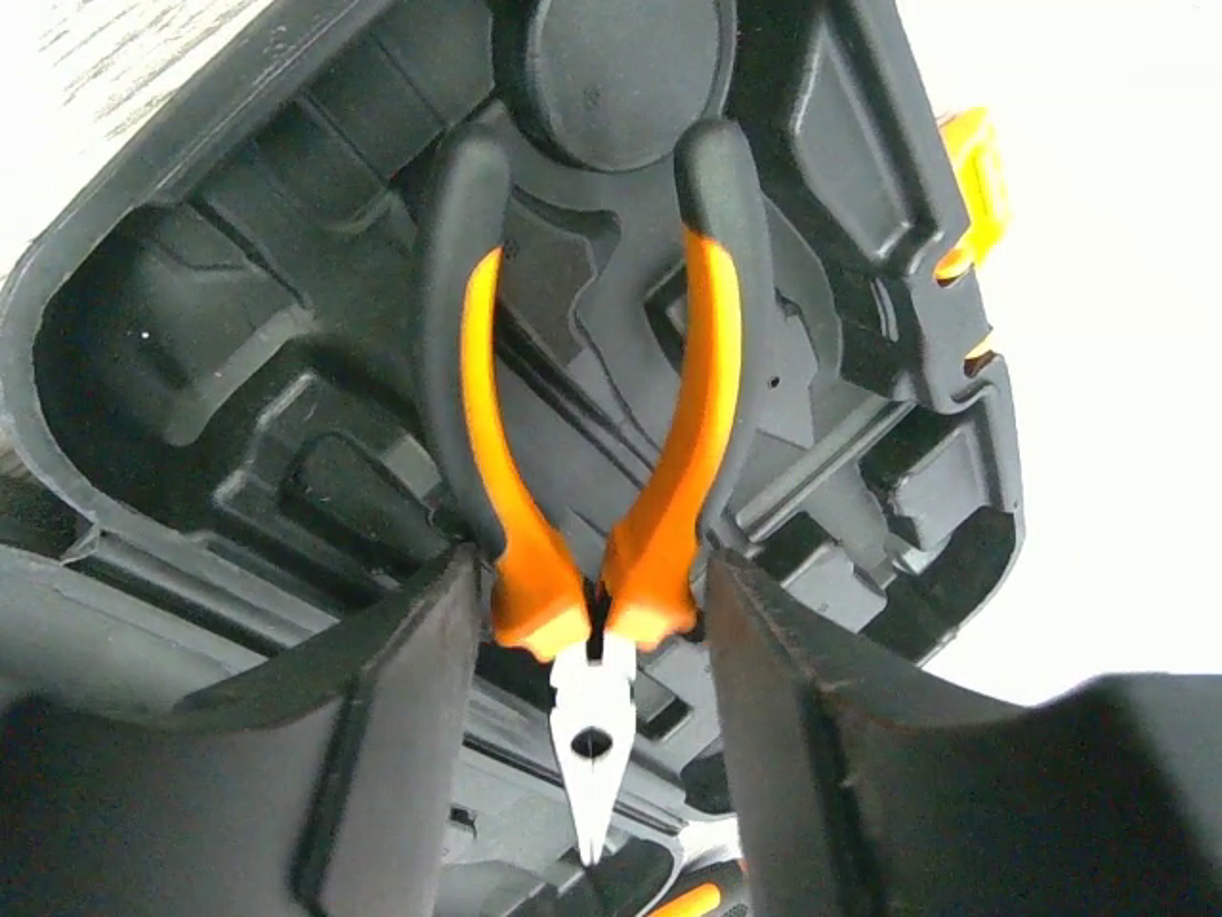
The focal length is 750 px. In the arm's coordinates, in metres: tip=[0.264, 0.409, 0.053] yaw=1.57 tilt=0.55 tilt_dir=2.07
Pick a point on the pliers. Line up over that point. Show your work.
Pliers: at (579, 625)
Where the gripper would land: (589, 557)
Offset right in the picture ≈ -0.008 m
Offset up in the picture ≈ -0.003 m
Picture right, in the arm's axes = (cos(yaw), sin(yaw)) = (cos(1.57), sin(1.57)) = (0.001, 1.000)
Picture up, in the arm's axes = (-sin(yaw), cos(yaw)) = (-1.000, 0.001)
Move = offset right × picture right + offset up × picture up = -0.008 × (0.001, 1.000) + (-0.003) × (-1.000, 0.001) = (0.003, -0.008) m
Target = tip + move = (0.264, 0.409) + (0.003, -0.008) = (0.267, 0.401) m
Distance to move = √(0.003² + (-0.008)²) = 0.009 m
Lined up before the move (within 0.02 m)? 0.009 < 0.02, so yes
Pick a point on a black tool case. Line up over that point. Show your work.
Black tool case: at (231, 488)
Where the gripper would land: (589, 557)
Offset right in the picture ≈ -0.057 m
Offset up in the picture ≈ 0.030 m
Picture right, in the arm's axes = (cos(yaw), sin(yaw)) = (cos(1.57), sin(1.57)) = (0.001, 1.000)
Picture up, in the arm's axes = (-sin(yaw), cos(yaw)) = (-1.000, 0.001)
Move = offset right × picture right + offset up × picture up = -0.057 × (0.001, 1.000) + 0.030 × (-1.000, 0.001) = (-0.030, -0.057) m
Target = tip + move = (0.264, 0.409) + (-0.030, -0.057) = (0.234, 0.352) m
Distance to move = √((-0.030)² + (-0.057)²) = 0.064 m
Lined up before the move (within 0.02 m)? 0.064 ≥ 0.02, so no
